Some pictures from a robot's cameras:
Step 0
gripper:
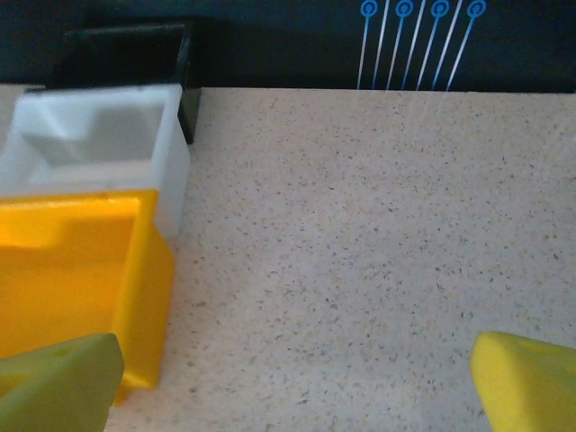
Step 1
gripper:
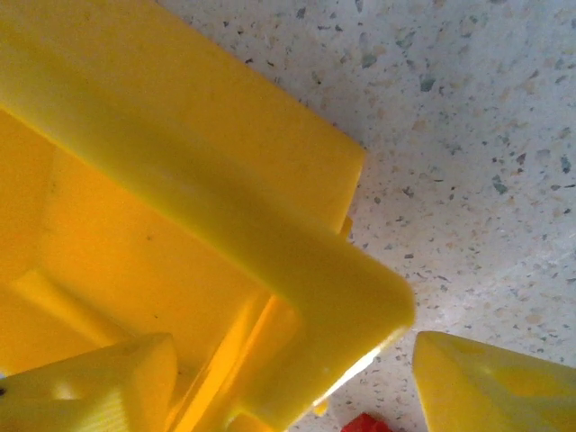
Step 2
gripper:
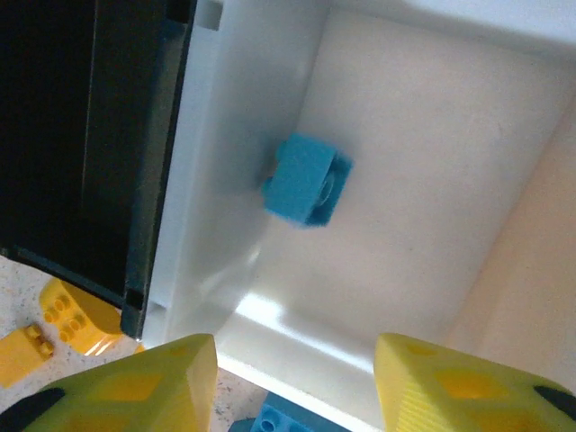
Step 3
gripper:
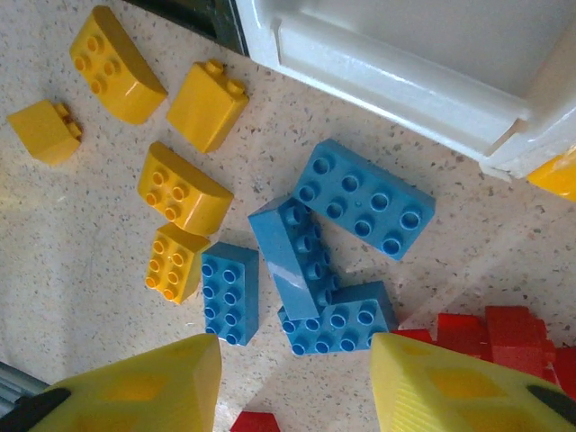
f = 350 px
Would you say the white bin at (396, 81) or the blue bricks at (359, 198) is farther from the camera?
The blue bricks, by depth.

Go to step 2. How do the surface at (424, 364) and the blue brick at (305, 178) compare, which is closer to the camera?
Closer: the surface at (424, 364)

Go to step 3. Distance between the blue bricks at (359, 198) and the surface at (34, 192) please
Best guess: 28.3 cm.

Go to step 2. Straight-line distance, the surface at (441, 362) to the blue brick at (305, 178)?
roughly 8.0 cm

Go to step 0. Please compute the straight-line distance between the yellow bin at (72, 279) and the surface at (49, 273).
Around 2.0 cm, point to point.

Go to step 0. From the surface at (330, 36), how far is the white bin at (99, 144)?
I get 27.4 cm.

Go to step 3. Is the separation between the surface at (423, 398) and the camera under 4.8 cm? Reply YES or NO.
NO

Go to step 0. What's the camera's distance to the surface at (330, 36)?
The surface at (330, 36) sits about 39.5 cm away.

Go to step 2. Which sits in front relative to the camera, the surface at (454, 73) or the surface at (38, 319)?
Closer: the surface at (454, 73)

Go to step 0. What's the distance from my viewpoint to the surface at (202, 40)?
Approximately 40.7 cm.

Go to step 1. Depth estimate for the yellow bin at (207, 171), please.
I'd say 6.2 cm.

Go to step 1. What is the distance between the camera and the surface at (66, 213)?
The depth is 15.0 cm.

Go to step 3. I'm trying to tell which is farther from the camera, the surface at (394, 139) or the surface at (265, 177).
The surface at (265, 177).

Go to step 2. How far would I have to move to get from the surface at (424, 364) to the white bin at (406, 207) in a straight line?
roughly 9.4 cm

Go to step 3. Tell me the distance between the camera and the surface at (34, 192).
I'd say 29.8 cm.

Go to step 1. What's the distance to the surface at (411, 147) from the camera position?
It's 10.4 cm away.

